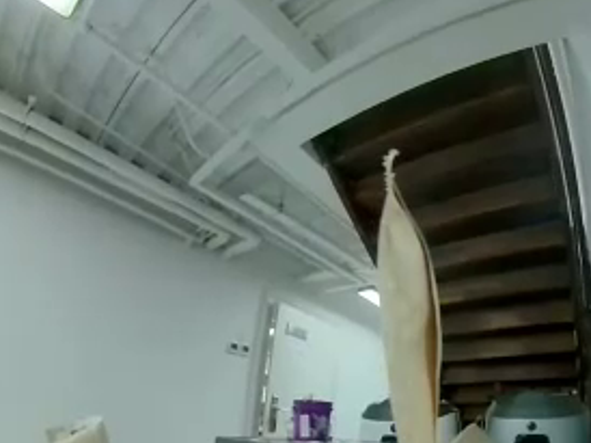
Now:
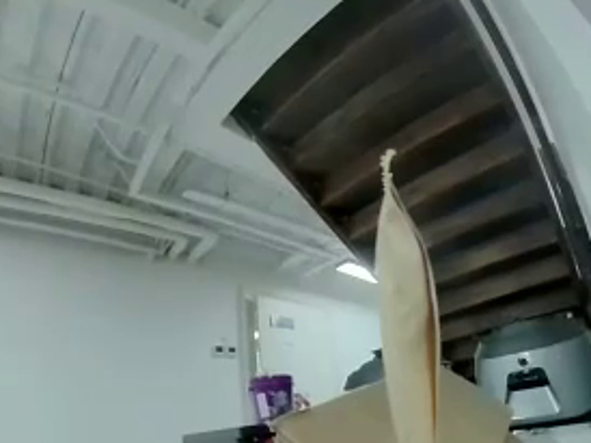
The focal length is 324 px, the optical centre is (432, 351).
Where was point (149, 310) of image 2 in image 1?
[176, 294]
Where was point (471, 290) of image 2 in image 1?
[484, 345]
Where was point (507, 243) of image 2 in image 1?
[528, 312]
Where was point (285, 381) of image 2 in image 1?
[326, 407]
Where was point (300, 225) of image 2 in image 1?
[337, 247]
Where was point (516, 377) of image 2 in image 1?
[523, 438]
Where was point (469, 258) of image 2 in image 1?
[490, 318]
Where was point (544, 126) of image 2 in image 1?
[581, 209]
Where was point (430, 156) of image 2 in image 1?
[481, 225]
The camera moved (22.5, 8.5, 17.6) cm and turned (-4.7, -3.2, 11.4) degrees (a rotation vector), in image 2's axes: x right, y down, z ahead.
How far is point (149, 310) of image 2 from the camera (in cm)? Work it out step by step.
Match in image 1: (176, 294)
Lens distortion: too large to triangulate
Depth by eye ≈ 195.0 cm
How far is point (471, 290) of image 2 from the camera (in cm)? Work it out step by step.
Match in image 1: (484, 345)
Lens distortion: small
Without the rotation = (484, 345) rotated by (4.7, 3.2, -11.4) degrees = (498, 306)
Parallax in x = 498 − 471 = 27 px
Pixels from centre = 498 − 432 = 66 px
Depth = (focal length × move right − pixels from centre × move ahead) ÷ parallax = (324 × 22.5 − 66 × 17.6) ÷ 27 = (7290 − 1161.6) ÷ 27 = 6128.4 ÷ 27 = 227.0 cm
